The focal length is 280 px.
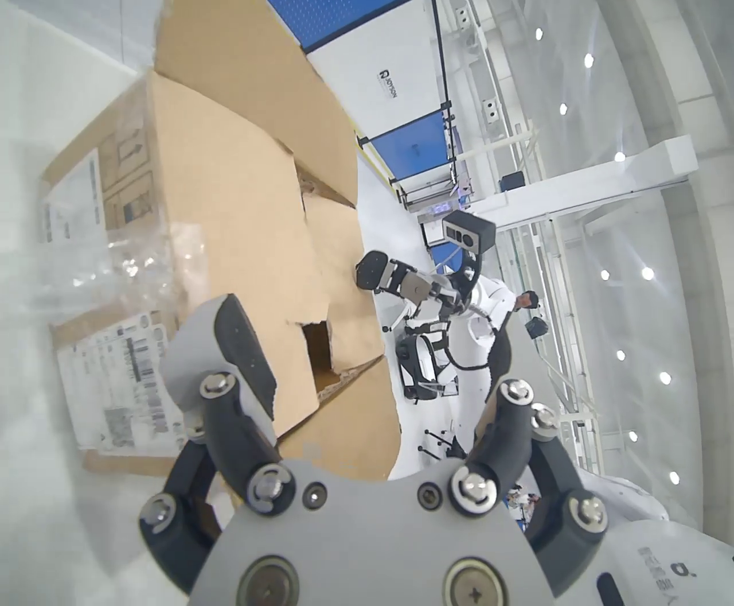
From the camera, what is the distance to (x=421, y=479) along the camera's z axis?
0.06 m

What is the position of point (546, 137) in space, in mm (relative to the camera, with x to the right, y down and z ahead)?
(3569, -3445, 5484)

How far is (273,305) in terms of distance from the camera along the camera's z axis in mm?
204

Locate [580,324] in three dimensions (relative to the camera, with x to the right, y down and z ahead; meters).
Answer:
(4.374, 0.459, 5.712)

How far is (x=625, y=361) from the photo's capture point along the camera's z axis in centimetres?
552.5

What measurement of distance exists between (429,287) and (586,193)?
597.4 cm

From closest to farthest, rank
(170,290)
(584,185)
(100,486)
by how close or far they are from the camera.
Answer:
1. (170,290)
2. (100,486)
3. (584,185)

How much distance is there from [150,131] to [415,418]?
10.974 feet

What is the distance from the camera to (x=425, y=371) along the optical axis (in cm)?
286.3

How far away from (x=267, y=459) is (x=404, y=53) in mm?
2965

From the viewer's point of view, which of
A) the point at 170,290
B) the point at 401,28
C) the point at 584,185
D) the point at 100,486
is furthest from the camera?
the point at 584,185

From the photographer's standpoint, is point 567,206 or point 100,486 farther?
point 567,206

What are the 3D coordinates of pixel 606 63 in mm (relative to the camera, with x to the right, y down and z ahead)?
(4045, -4175, 4242)

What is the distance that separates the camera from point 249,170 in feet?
0.68

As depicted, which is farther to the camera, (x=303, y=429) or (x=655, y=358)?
(x=655, y=358)

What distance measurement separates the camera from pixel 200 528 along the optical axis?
67mm

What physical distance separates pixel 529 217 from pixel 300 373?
604.5 centimetres

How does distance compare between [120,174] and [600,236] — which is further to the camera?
[600,236]

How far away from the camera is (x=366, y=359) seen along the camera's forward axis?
1.224ft

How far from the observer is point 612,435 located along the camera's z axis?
5.70 metres

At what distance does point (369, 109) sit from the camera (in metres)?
2.78

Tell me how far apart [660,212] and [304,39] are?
247.92 inches

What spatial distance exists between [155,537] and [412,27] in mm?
2855
